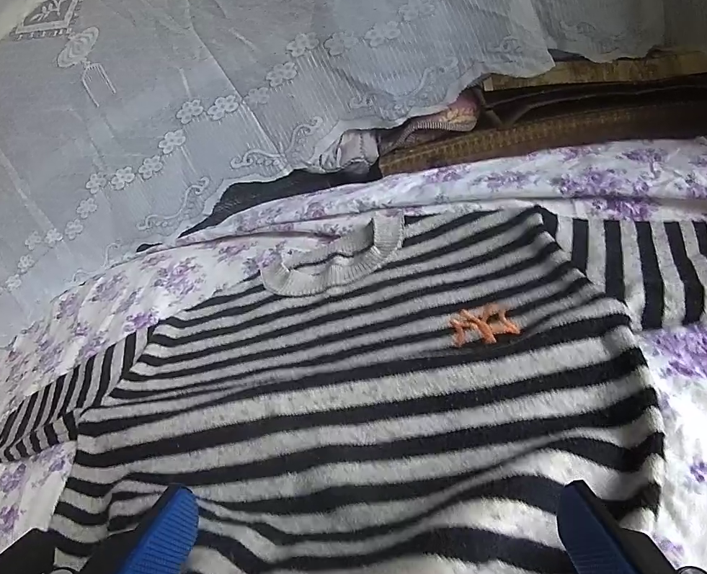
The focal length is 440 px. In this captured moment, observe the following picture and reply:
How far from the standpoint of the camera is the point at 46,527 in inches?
9.84

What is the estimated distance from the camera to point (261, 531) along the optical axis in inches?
7.36

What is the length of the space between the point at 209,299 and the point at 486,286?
11.78 inches

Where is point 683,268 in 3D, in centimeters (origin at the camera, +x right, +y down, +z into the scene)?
(23.1, -2.3, 25.0)

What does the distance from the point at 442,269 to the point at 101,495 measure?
0.330m

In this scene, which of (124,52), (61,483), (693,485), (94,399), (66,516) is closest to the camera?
(693,485)

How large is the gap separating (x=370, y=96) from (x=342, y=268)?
0.342m

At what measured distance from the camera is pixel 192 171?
73.0 centimetres

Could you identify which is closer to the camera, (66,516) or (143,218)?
(66,516)

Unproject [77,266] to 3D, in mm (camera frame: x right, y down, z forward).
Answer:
(-575, -66, 800)

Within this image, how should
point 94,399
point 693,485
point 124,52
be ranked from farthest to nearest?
point 124,52, point 94,399, point 693,485

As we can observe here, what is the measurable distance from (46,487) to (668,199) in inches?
23.86

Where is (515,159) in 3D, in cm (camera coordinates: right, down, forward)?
(17.6, -14.7, 45.8)

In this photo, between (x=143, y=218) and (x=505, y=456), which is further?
(x=143, y=218)

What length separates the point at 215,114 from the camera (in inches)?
26.87

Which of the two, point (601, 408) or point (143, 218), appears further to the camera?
point (143, 218)

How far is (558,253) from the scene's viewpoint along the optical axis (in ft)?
1.018

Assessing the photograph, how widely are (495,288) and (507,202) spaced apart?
0.414ft

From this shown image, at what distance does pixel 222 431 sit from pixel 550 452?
198mm

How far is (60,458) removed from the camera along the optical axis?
12.46 inches

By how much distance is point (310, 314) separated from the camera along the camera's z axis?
15.15 inches

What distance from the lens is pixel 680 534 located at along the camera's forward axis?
0.412 feet

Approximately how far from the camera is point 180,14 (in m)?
0.593
